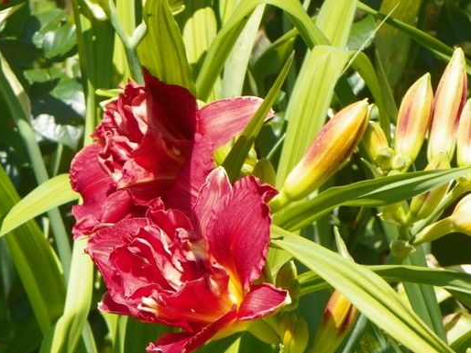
Which is closer to where the photo was taken from, the green stalk at x=29, y=148 or the yellow-green flower bud at x=448, y=107?
Answer:
the yellow-green flower bud
Along the viewing direction, how far away is the broad green leaf at x=20, y=239? I need it in centimeters.
Answer:
91.4 centimeters
Which is closer to where the photo was taken from, the point at x=45, y=281 or the point at x=169, y=116?
Answer:
the point at x=169, y=116
What's the depth to the point at x=107, y=239? I need it in centimeters.
Answer:
76.5 centimeters
More than 100 centimeters between the camera and the point at x=224, y=206?
Answer:
nope
Could you work out the distance between the yellow-green flower bud at x=448, y=107 and the broad green leaf at x=20, y=239? I need it in centimeters.
Answer:
27.5 centimeters
Measure how far the point at x=107, y=239 and the green stalk at x=29, y=148 are from each other. I need it in centimeters.
Answer:
20.8 centimeters
